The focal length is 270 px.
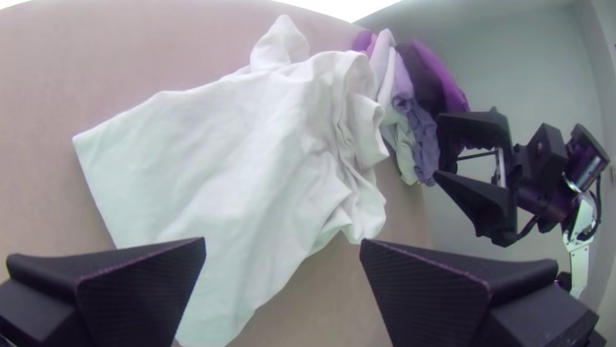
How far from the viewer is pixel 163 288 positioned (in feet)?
0.225

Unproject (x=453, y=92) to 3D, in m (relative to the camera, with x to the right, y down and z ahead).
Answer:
(0.253, -0.138, 0.395)

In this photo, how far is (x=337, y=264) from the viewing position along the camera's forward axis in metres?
0.357

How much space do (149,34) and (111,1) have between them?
0.059m

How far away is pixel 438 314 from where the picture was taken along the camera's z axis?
5.7cm

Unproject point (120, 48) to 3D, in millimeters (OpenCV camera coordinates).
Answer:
(-163, -114, 173)

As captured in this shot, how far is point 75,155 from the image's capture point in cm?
14.0

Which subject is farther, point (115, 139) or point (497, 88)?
point (497, 88)

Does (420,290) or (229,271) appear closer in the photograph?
(420,290)

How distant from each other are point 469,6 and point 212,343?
191.3cm

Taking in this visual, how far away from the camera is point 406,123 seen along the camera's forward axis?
0.486 meters

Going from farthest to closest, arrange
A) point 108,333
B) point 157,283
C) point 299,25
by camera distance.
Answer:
point 299,25 > point 157,283 > point 108,333

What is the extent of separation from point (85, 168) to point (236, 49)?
21.1 cm

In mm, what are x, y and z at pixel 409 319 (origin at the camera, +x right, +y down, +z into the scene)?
(33, 45, 70)

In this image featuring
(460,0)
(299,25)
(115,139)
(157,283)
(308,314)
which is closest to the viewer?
(157,283)

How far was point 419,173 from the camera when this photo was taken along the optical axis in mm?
538

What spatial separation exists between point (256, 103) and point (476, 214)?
227 millimetres

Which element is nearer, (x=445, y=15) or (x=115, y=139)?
(x=115, y=139)

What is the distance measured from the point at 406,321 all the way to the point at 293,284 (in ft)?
0.778

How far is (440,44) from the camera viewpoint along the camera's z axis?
147.4 centimetres

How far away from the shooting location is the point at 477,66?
4.421ft

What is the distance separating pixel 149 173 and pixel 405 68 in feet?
1.422

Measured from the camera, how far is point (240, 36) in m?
0.284
